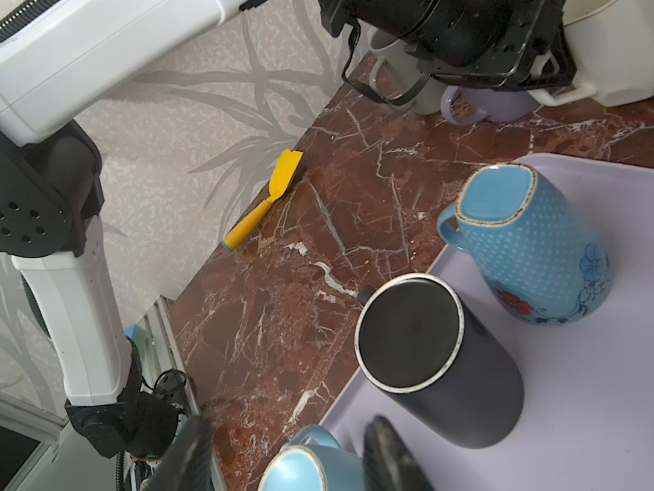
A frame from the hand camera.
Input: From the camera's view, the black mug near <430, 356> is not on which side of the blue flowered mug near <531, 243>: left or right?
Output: Right
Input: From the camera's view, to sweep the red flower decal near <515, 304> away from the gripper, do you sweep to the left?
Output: No
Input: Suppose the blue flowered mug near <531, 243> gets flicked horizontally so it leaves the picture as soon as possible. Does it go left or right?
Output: Right
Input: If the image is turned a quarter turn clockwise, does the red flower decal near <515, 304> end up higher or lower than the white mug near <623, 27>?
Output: Higher
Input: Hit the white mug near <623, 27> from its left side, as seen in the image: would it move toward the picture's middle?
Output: No
